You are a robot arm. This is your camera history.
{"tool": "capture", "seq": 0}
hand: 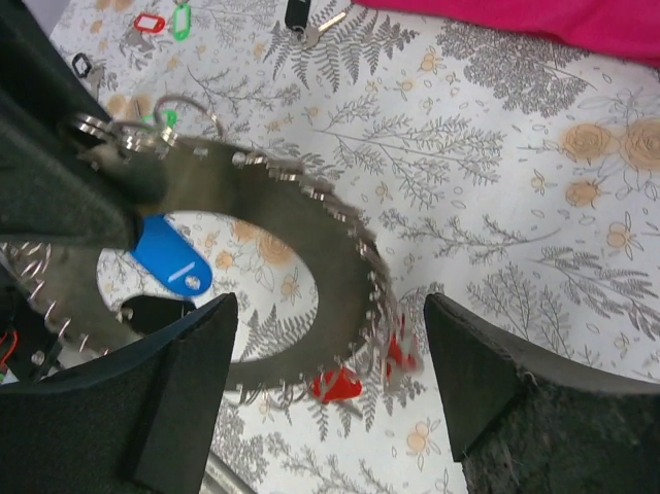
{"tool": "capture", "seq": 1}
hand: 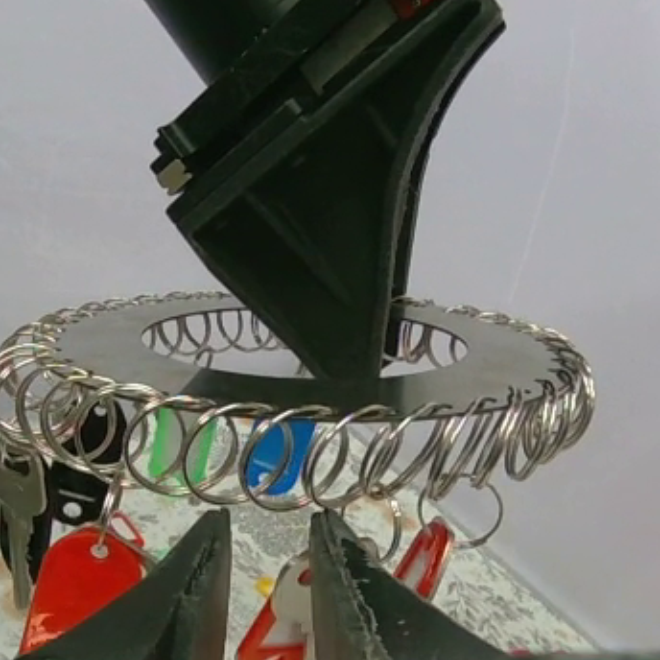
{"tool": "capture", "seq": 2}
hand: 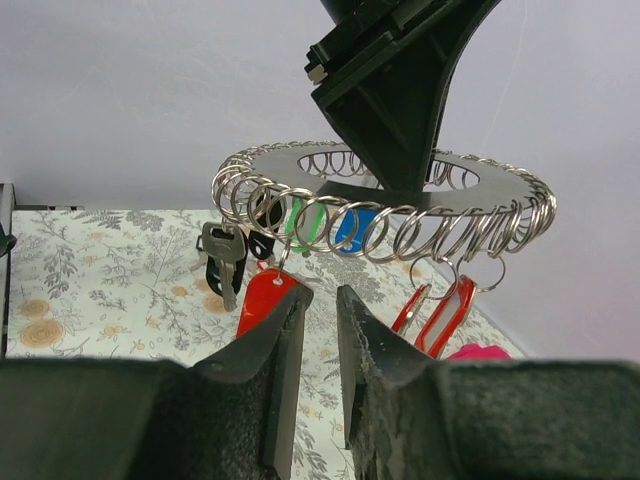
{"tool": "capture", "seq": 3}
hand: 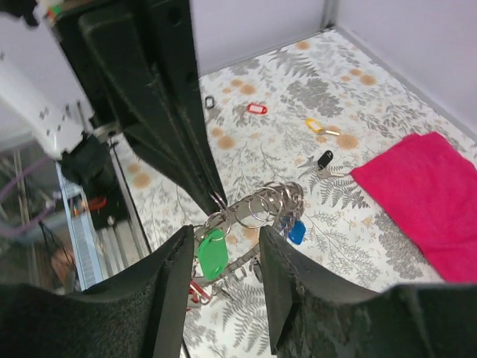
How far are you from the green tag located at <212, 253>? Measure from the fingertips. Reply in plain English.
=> 54mm, roughly.
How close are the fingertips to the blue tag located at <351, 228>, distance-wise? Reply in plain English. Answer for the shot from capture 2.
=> Close to 30mm.
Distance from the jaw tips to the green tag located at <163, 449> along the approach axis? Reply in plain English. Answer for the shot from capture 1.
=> Around 10mm forward.
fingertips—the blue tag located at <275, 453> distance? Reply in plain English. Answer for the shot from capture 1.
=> Looks like 17mm.
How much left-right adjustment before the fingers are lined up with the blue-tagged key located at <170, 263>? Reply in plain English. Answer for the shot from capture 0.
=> Probably 57mm to the left.
